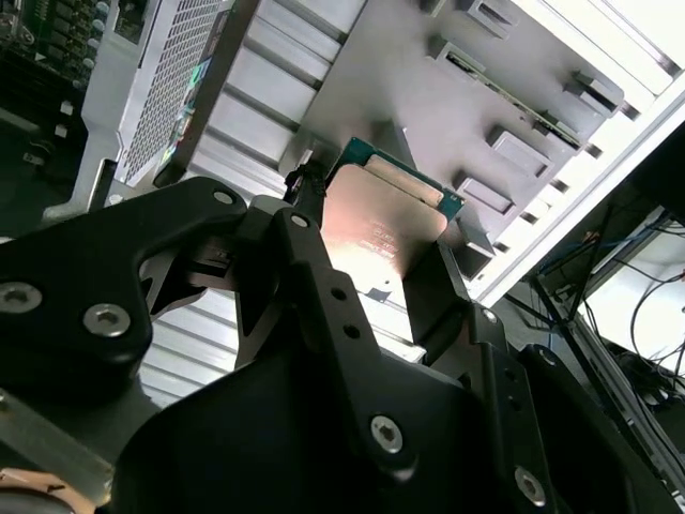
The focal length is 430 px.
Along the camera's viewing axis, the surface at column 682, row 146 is 1.07m out.
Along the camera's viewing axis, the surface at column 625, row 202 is 1.31m out.
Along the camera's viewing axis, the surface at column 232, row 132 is 0.36m out.
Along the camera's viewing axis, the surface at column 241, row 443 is 0.06m out.
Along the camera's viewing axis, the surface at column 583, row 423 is 0.10m out.
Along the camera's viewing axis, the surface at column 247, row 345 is 0.10m out.
